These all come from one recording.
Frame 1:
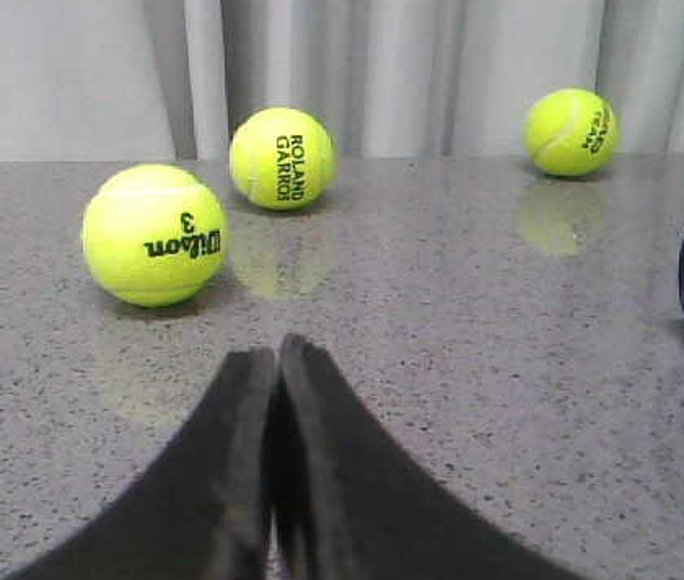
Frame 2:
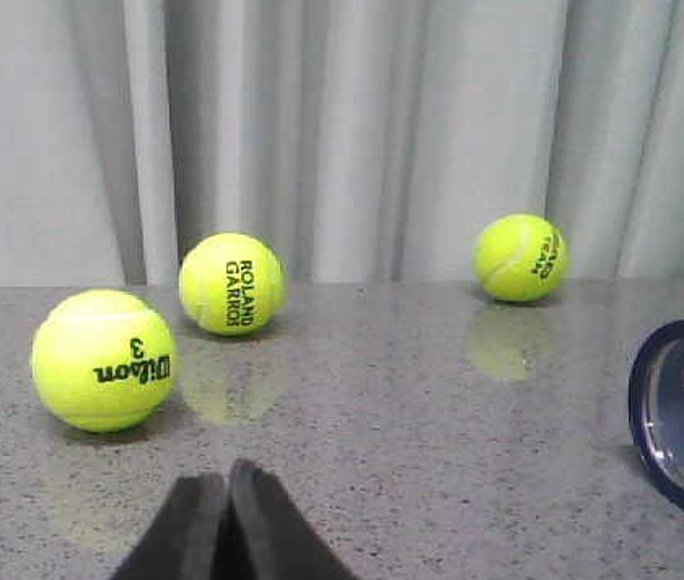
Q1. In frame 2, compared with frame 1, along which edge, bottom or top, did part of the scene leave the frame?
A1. Bottom

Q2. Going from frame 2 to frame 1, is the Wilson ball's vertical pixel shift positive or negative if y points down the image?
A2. Negative

